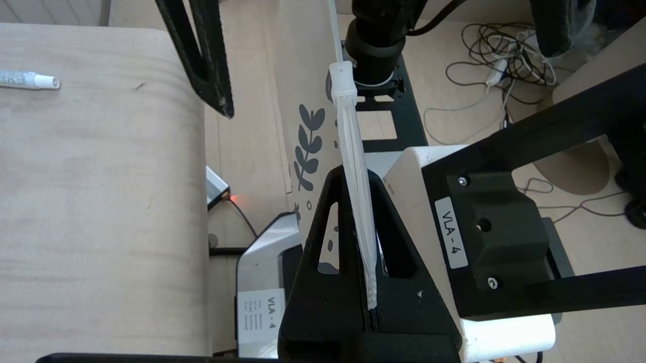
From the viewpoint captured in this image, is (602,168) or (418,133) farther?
(602,168)

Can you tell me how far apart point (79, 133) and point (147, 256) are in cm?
11.4

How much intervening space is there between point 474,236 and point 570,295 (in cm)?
5.1

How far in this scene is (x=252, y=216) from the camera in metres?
1.006

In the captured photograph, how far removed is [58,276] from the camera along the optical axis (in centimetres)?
21.0

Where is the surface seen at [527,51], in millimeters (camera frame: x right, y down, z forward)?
(969, -655, 1578)

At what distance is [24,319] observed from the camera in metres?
0.197

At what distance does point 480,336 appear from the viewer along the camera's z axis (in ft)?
0.548

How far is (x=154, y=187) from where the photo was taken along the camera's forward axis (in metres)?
0.247

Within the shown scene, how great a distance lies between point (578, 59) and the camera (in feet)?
5.392

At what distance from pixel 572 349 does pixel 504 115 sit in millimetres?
918

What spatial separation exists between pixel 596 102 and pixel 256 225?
0.924 m

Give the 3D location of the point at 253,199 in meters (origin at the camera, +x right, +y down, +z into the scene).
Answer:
(-0.223, 0.038, 1.026)

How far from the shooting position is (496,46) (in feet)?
5.165

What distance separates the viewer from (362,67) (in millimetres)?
475

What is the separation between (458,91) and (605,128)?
54.76 inches

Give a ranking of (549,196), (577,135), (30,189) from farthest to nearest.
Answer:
(549,196) > (30,189) > (577,135)

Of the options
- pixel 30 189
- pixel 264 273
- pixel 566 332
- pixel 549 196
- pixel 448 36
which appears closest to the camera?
pixel 30 189

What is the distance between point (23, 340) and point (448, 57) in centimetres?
164.2

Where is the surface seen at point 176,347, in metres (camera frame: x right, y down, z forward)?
(-0.096, 0.104, 0.212)

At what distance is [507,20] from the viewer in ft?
5.409

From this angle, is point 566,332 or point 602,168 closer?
point 566,332
